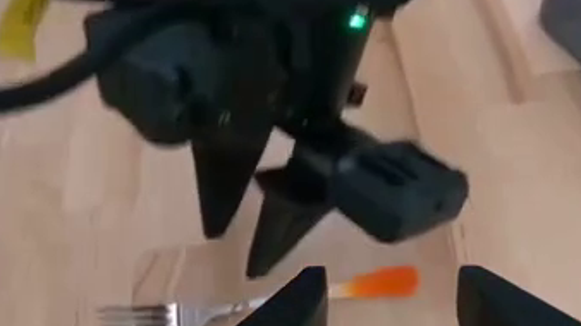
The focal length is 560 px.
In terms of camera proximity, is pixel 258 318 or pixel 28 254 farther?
pixel 28 254

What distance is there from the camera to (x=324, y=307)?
3.44 inches

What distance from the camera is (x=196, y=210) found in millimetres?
346

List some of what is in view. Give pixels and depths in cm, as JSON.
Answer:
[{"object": "orange handle", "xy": [380, 285], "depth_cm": 30.7}]

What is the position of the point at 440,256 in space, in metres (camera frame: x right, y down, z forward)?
(0.088, 0.055, 0.316)

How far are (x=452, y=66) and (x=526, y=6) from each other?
0.092 metres

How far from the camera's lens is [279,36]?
0.213 metres

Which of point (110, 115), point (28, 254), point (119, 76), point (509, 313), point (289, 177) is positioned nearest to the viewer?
point (509, 313)

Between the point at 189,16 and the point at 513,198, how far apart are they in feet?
0.761

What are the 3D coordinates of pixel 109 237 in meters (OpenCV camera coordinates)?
(-0.106, 0.045, 0.341)

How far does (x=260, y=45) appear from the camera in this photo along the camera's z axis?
19.3cm

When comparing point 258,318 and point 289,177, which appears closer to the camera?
point 258,318

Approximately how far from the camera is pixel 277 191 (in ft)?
0.746

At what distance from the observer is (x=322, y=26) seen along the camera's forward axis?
21.1cm

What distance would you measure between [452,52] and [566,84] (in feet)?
0.276

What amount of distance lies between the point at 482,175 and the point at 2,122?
320 mm

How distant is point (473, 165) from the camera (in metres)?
0.349

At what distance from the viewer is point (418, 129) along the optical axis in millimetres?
368
